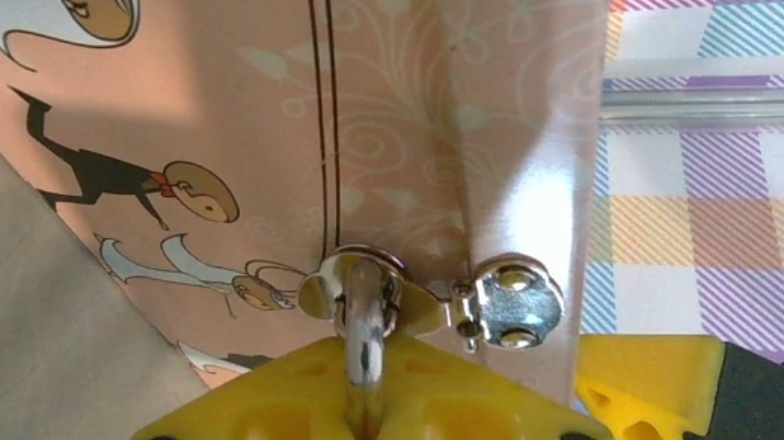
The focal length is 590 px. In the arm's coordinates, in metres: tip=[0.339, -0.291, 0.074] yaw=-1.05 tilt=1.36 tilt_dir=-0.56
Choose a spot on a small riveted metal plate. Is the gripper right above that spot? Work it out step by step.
Small riveted metal plate: pixel (520, 303)
Going straight down, the gripper lands at: (81, 349)
Offset right in the picture ≈ -0.003 m
Offset up in the picture ≈ 0.012 m
Picture right, in the arm's axes = (cos(yaw), sin(yaw)) = (cos(-1.05), sin(-1.05)) = (0.498, -0.867)
Picture up, in the arm's axes = (-sin(yaw), cos(yaw)) = (0.867, 0.498)
Move = offset right × picture right + offset up × picture up = -0.003 × (0.498, -0.867) + 0.012 × (0.867, 0.498) = (0.009, 0.009) m
Target = tip + move = (0.339, -0.291) + (0.009, 0.009) = (0.348, -0.282) m
Distance to move = √(0.009² + 0.009²) = 0.013 m
Lined up (within 0.02 m)? 0.013 < 0.02, so yes
